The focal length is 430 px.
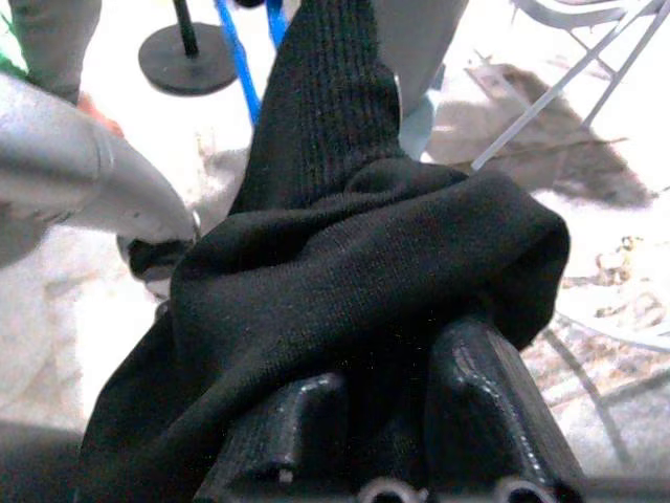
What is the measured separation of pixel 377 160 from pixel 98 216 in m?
0.325

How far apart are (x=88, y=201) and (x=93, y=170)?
28mm

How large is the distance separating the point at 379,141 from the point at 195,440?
68mm

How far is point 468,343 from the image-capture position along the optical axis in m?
0.066

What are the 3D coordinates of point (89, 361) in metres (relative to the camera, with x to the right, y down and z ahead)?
(-0.454, 0.212, 0.787)

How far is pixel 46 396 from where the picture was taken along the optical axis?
0.758m

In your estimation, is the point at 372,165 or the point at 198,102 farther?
the point at 198,102

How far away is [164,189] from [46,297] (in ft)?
1.981

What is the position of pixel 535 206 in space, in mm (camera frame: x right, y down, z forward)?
(39, -8, 82)

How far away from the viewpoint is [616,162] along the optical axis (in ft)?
3.622

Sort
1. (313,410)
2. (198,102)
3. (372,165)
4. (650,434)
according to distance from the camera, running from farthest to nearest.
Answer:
(198,102), (650,434), (372,165), (313,410)

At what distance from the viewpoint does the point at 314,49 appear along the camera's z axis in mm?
96

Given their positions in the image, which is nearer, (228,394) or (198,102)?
(228,394)

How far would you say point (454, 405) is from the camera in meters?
0.062

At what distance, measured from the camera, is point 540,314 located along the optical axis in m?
0.090

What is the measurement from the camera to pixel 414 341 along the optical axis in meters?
0.073

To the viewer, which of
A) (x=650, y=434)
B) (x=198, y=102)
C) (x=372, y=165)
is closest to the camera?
(x=372, y=165)

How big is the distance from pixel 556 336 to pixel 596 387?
0.113m

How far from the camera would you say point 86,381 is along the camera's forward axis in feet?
2.532

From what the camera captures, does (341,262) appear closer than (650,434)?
Yes

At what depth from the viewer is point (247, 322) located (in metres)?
0.073

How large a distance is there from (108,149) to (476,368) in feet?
1.114

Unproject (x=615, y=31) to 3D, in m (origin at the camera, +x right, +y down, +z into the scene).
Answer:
(0.536, -0.409, 0.811)
